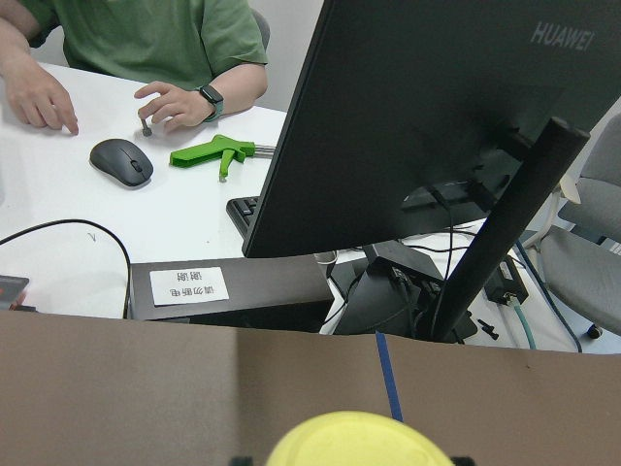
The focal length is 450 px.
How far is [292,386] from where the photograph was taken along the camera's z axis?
400 millimetres

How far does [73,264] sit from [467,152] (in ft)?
1.60

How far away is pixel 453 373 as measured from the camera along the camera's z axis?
1.513ft

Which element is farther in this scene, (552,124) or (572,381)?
(572,381)

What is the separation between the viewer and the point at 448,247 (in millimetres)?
805

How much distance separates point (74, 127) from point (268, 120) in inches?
15.26

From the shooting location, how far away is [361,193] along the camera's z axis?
456 mm

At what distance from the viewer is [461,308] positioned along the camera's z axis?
1.834 ft

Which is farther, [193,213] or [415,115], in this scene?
[193,213]

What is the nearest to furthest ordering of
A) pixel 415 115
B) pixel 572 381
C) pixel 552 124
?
1. pixel 415 115
2. pixel 552 124
3. pixel 572 381

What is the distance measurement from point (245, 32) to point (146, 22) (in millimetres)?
215

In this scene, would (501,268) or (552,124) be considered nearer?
(552,124)

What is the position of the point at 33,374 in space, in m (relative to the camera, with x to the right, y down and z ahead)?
(-0.216, 0.111, 0.347)

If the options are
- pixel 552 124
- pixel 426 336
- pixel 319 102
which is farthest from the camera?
pixel 426 336

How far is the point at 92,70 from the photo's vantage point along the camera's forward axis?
103.7cm

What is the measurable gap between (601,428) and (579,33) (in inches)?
15.78

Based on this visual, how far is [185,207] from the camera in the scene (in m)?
0.69

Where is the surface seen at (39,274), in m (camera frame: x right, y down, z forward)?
(-0.324, 0.051, 0.533)

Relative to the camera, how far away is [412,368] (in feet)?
1.48

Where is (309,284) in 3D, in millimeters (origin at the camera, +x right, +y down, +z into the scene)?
(-3, 65, 548)

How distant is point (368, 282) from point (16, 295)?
41.7 centimetres

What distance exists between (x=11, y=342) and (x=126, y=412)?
0.11 m

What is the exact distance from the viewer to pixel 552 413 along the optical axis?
459mm
